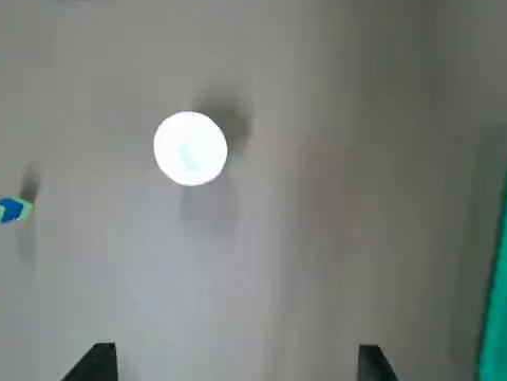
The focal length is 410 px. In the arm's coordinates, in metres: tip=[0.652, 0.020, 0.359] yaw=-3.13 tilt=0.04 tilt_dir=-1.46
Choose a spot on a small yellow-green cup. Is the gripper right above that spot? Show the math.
Small yellow-green cup: pixel (189, 149)
Spot straight below the gripper: (261, 232)
Gap right in the picture ≈ -0.071 m
Gap up in the picture ≈ 0.097 m
Picture right, in the arm's axes = (cos(yaw), sin(yaw)) = (cos(-3.13), sin(-3.13)) = (-1.000, -0.012)
Picture up, in the arm's axes = (-sin(yaw), cos(yaw)) = (0.012, -1.000)
Move = gap right × picture right + gap up × picture up = -0.071 × (-1.000, -0.012) + 0.097 × (0.012, -1.000) = (0.072, -0.096) m
New position = tip + move = (0.652, 0.020) + (0.072, -0.096) = (0.724, -0.076) m
Distance to move = √(0.072² + (-0.096)²) = 0.120 m
Lined up (within 0.02 m)? 0.120 ≥ 0.02, so no
